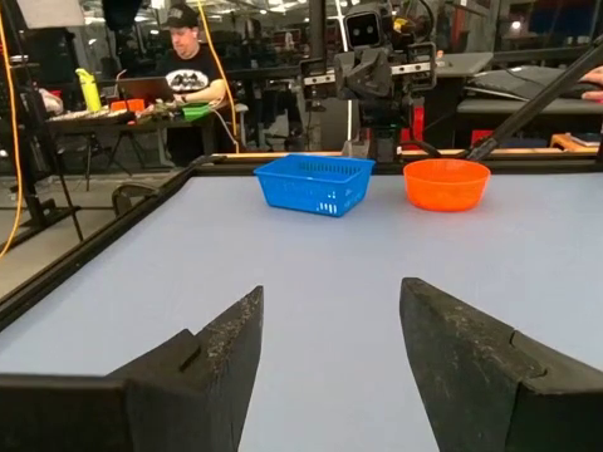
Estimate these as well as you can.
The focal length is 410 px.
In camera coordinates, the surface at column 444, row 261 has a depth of 18 inches.
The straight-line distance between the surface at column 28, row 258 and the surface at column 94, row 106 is 37 inches.
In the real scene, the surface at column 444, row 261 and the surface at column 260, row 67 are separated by 116 inches, point to point.
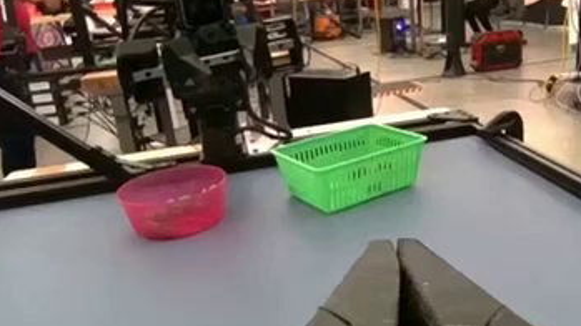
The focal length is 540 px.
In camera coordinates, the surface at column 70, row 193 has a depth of 29 inches.
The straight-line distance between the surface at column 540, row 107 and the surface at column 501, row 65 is 46 inches.
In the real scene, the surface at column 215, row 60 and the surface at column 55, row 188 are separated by 12 inches, point to point.
